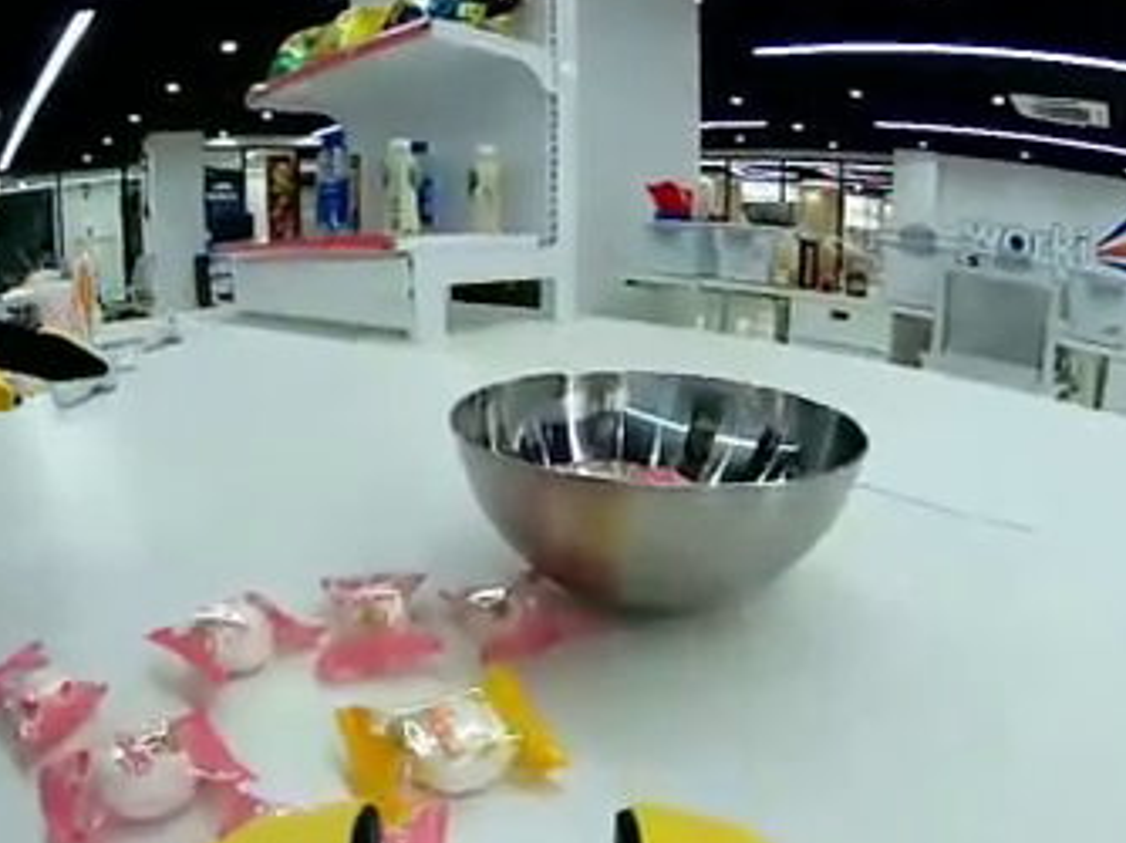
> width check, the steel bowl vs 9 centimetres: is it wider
yes
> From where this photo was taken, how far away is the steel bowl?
about 24.7 centimetres
